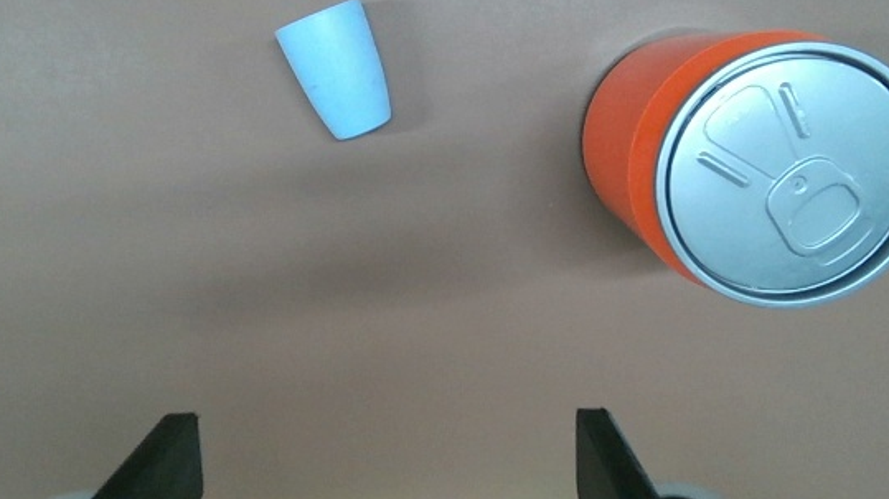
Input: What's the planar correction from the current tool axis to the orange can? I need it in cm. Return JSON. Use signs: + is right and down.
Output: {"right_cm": 21.4, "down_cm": -5.3}
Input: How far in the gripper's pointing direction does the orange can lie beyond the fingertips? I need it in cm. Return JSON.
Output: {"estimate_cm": 22.3}
